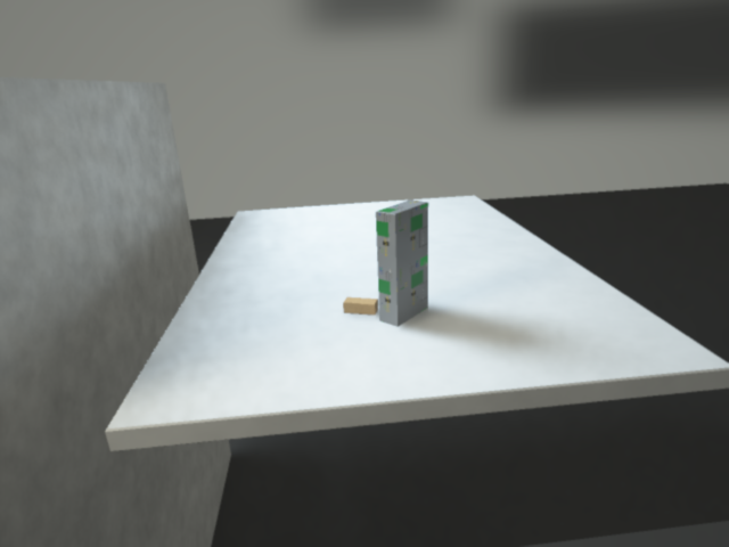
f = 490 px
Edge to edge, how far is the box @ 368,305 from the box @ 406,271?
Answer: 1.8cm.
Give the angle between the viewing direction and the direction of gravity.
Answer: 69 degrees.
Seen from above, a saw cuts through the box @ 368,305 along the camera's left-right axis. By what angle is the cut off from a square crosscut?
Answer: 75 degrees.
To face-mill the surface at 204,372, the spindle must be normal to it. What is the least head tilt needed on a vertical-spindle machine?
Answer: 0 degrees.
